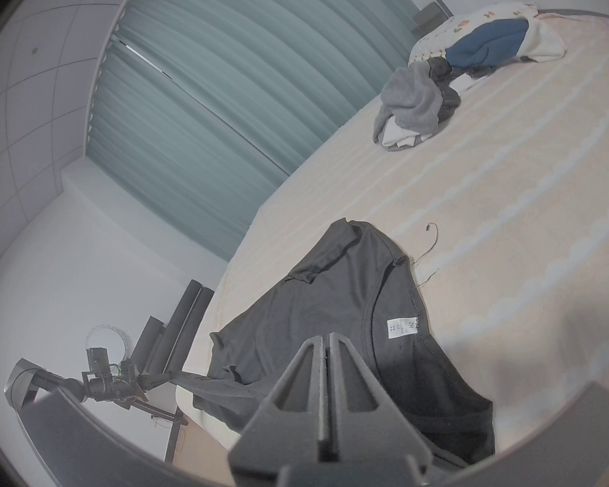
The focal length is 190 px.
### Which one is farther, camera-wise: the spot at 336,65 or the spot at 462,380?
spot at 336,65

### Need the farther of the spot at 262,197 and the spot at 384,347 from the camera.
spot at 262,197

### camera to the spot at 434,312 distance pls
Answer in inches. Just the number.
5.8

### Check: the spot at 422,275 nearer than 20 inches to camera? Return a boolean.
true

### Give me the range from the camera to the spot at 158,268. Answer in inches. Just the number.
77.1

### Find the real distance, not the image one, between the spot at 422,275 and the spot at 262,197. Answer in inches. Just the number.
74.7

